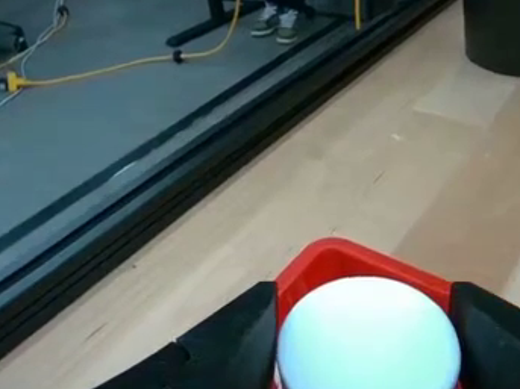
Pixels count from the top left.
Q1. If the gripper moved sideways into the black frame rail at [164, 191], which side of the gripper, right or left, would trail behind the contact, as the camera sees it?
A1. right

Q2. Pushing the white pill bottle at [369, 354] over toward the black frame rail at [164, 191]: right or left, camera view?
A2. left

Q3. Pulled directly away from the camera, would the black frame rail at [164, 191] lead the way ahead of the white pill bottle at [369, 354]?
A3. yes

